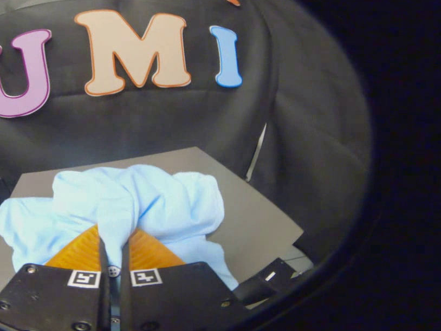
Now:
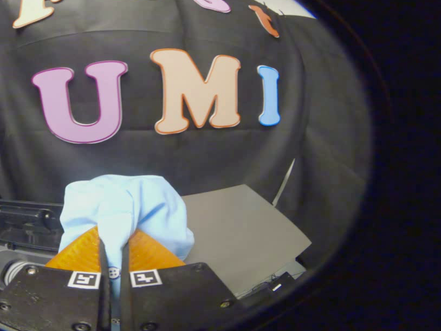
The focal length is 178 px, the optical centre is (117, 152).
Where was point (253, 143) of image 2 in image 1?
[211, 105]
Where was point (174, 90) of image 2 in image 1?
[103, 48]
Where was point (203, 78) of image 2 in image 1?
[139, 35]
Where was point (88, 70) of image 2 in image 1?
[14, 43]
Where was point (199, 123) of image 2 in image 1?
[139, 82]
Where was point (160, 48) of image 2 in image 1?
[86, 11]
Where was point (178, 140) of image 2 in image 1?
[118, 103]
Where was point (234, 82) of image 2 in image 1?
[179, 39]
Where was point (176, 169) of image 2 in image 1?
[120, 134]
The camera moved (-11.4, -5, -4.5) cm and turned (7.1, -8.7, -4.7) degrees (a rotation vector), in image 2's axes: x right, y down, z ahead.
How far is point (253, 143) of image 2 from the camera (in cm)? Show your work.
Match in image 1: (211, 105)
Lens distortion: too large to triangulate
Depth ≈ 54.0 cm
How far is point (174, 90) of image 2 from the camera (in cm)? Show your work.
Match in image 1: (103, 48)
Lens distortion: too large to triangulate
Depth ≈ 45.6 cm
